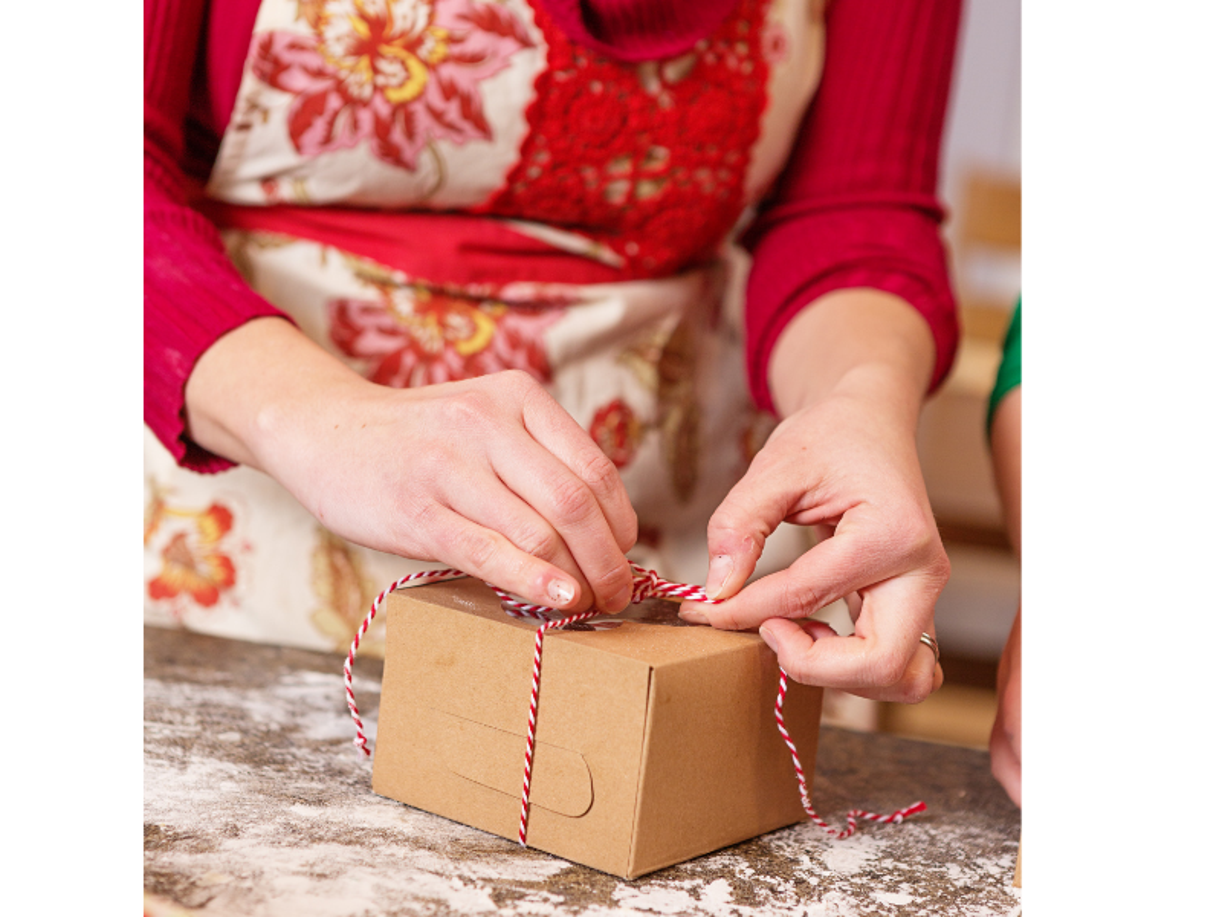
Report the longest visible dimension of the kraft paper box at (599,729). about 150 mm
